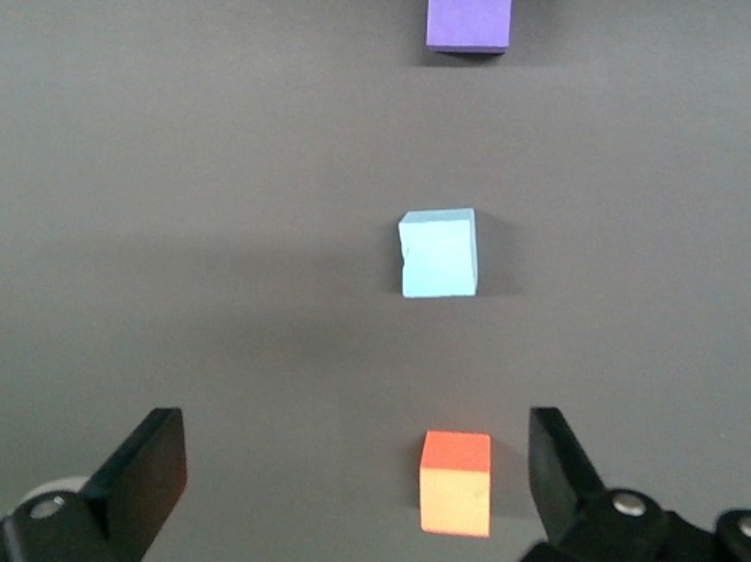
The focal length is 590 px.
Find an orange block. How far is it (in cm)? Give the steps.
Location: (456, 460)
Opposite edges: (420, 484), (490, 484)
Size in the image = 490 - 420 = 70 px
Actual size: about 6.1 cm
Distance = focal length * actual size / size in the image = 590 * 6.1 / 70 = 51.4 cm
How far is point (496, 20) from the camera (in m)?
0.439
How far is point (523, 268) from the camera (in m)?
0.526
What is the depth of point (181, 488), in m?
0.153
